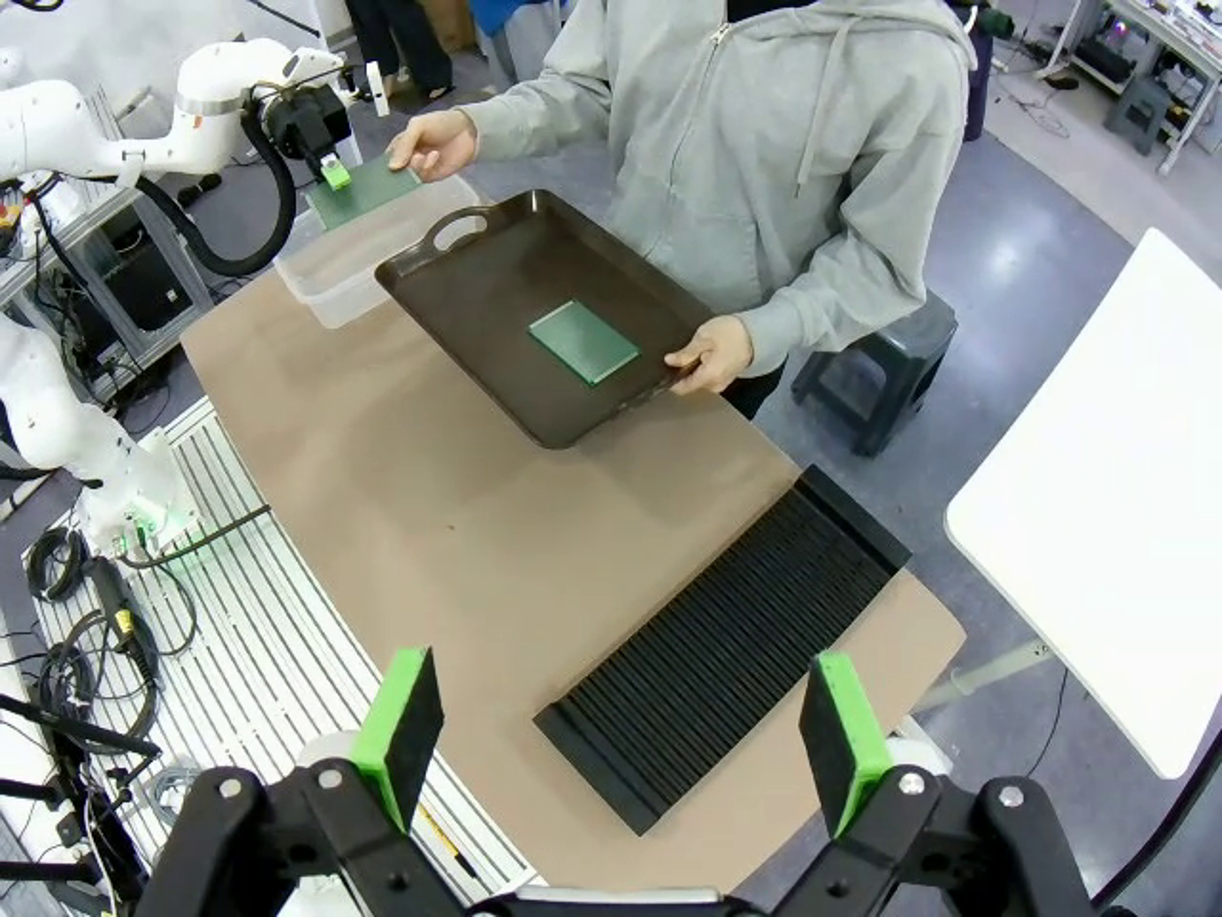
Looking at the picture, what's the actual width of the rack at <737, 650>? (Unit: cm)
17.5 centimeters.
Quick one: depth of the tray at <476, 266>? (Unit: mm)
867 millimeters.
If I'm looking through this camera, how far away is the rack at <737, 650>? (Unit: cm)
78.6 centimeters.
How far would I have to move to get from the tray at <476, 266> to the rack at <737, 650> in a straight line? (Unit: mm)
591 millimeters.
